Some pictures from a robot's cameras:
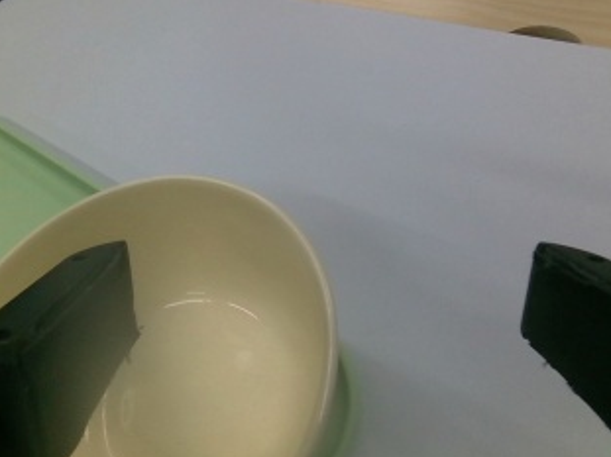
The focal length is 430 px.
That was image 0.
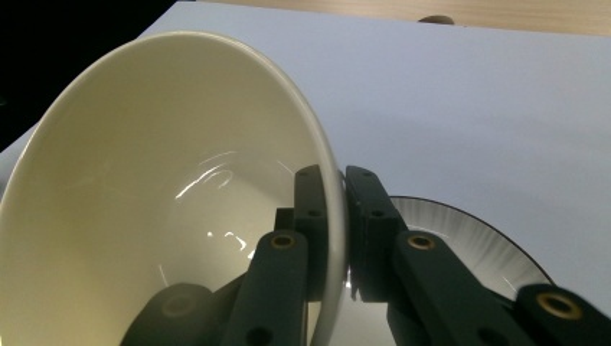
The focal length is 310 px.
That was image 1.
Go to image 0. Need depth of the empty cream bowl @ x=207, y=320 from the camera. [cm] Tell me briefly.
The camera is 17.7 centimetres from the empty cream bowl @ x=207, y=320.
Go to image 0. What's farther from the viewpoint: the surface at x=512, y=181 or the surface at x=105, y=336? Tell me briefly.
Farther: the surface at x=512, y=181
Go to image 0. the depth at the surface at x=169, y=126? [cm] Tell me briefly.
Roughly 26.8 centimetres.
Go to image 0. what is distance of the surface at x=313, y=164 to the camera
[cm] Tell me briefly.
Roughly 22.6 centimetres.
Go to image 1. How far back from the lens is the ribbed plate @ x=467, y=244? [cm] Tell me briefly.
Estimated at 19.2 centimetres.
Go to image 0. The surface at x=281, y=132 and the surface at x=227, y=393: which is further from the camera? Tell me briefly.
The more distant is the surface at x=281, y=132.
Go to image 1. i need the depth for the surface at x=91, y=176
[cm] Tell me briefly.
13.7 centimetres.
